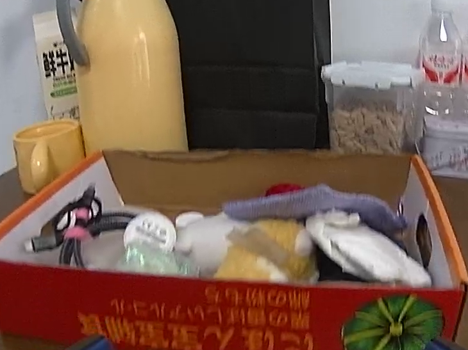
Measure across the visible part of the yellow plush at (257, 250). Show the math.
Real size ~ 5.9 cm
Endpoints: (227, 250), (312, 250)
Apparent size = 312 - 227 = 85 px
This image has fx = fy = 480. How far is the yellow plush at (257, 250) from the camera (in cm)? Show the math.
Depth = focal length * real size / apparent size = 480 * 5.9 / 85 = 33.3 cm
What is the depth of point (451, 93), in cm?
61.6
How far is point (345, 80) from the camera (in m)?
0.570
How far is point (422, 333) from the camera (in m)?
0.262
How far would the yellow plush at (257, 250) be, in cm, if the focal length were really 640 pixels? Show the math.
Depth = focal length * real size / apparent size = 640 * 5.9 / 85 = 44.4 cm
